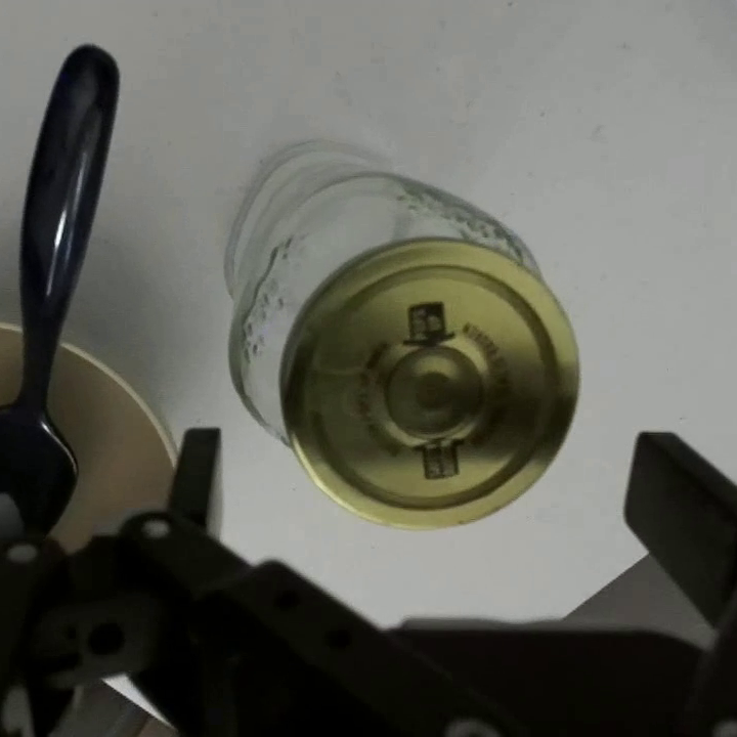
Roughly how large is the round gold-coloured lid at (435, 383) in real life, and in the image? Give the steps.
Physical span ≈ 6.4 cm
Endpoints: (283, 383), (577, 383)
Span in pixels = 577 - 283 = 294 px
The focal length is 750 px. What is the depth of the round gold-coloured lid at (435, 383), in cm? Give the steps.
Depth = focal length × physical span / span in pixels = 750 × 6.4 / 294 = 16.3 cm
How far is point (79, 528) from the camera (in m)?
0.34
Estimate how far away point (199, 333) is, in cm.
33.9
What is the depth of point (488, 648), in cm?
9.3
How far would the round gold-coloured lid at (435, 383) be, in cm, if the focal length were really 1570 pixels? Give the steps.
Depth = focal length × physical span / span in pixels = 1570 × 6.4 / 294 = 34.2 cm
